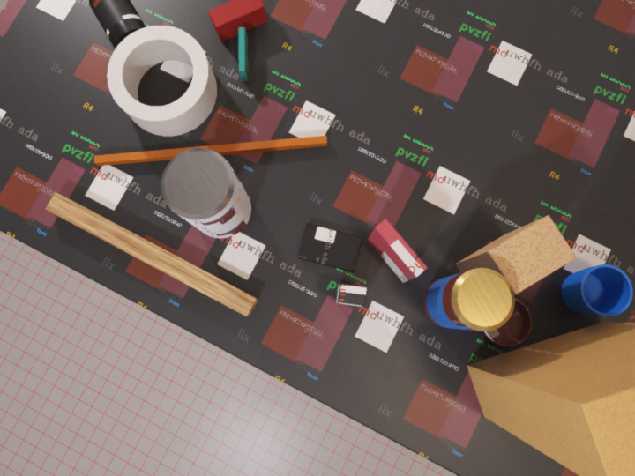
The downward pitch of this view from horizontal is 82 deg.
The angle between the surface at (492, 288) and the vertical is 90 deg.
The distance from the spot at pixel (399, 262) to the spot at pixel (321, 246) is 10 centimeters.
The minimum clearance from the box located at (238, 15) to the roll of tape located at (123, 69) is 3 centimeters.
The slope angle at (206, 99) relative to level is 90 deg.
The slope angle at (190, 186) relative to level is 0 deg.
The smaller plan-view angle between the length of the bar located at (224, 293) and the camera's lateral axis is 28 deg.
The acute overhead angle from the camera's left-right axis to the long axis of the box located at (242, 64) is 88 deg.
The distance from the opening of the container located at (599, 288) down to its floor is 4 centimeters.
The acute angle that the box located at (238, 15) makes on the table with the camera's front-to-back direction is 68 deg.
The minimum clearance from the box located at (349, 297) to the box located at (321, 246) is 2 centimeters.
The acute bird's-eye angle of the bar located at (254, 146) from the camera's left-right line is 5 deg.
